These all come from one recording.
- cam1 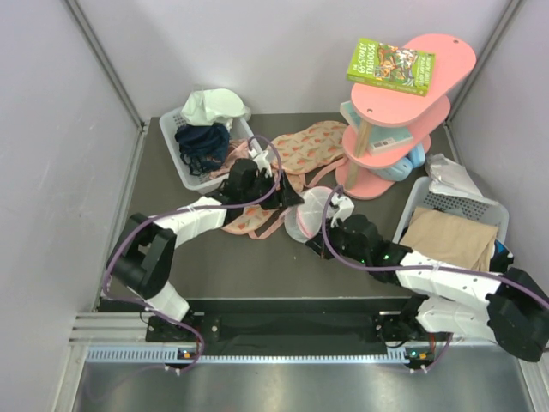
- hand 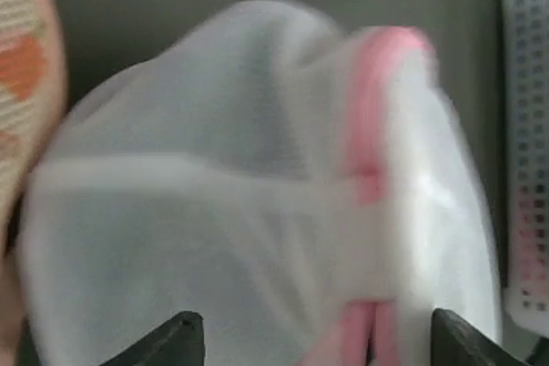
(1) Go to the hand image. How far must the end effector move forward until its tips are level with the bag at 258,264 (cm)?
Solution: The bag at 258,264 lies ahead of the gripper tips, along the gripper axis, by 2.3 centimetres.
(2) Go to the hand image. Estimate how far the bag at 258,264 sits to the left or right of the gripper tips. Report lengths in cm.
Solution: With respect to the gripper tips, the lateral displacement of the bag at 258,264 is 1.6 centimetres left.
